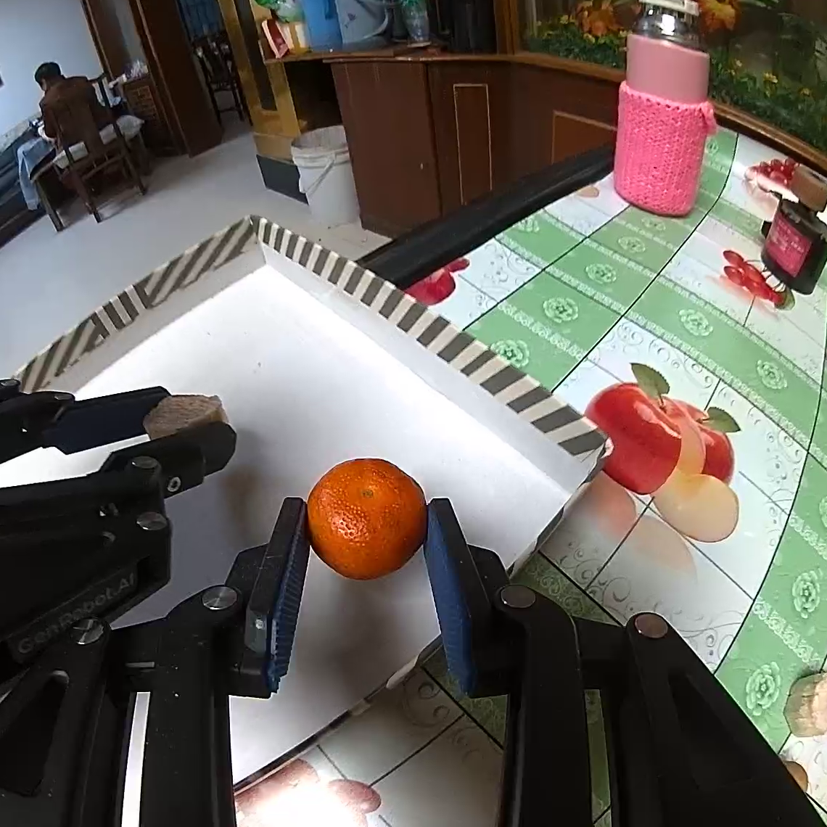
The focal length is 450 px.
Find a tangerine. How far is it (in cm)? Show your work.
Location: (364, 511)
Edges: (366, 458), (366, 579)
Span in the image = 579 - 458 = 121 px
Actual span ~ 3.1 cm
Depth = focal length * actual span / span in the image = 450 * 3.1 / 121 = 11.5 cm
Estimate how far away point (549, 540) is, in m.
0.154
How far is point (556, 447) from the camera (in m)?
0.148
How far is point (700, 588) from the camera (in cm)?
12.5
